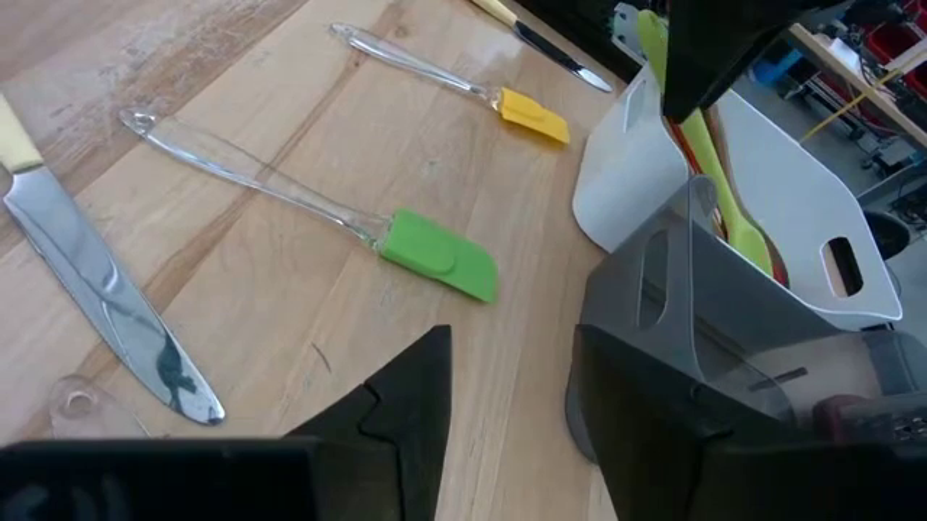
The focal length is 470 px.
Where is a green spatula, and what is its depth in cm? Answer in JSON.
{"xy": [442, 258], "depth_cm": 22.8}
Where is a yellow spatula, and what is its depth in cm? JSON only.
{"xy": [535, 116], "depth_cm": 33.1}
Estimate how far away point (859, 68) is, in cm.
176.9
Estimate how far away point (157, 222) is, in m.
0.175
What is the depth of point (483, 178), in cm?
28.0
